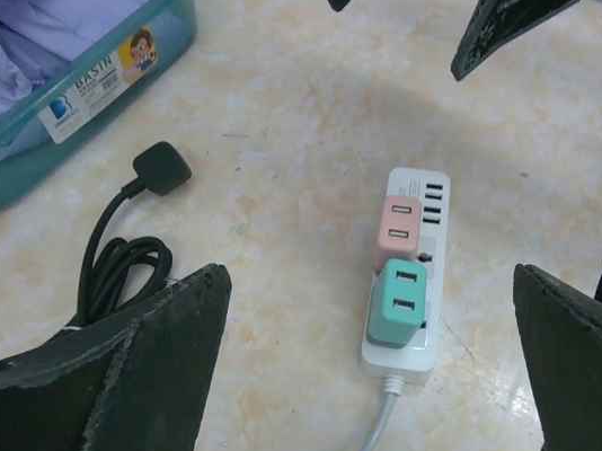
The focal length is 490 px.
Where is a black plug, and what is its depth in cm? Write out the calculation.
Position in the image: (160, 168)
Edges: (146, 149), (174, 189)
Apparent size = sqrt((174 - 146)^2 + (189 - 149)^2) = 49 px
True size ≈ 3.8 cm
Depth = focal length * true size / apparent size = 490 * 3.8 / 49 = 38.0 cm
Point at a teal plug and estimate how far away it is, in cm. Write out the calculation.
Position in the image: (396, 307)
Edges: (390, 347), (407, 260)
Apparent size = sqrt((407 - 390)^2 + (347 - 260)^2) = 89 px
True size ≈ 5.4 cm
Depth = focal length * true size / apparent size = 490 * 5.4 / 89 = 29.7 cm
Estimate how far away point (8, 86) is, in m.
0.39
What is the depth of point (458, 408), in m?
0.32
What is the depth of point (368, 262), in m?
0.38
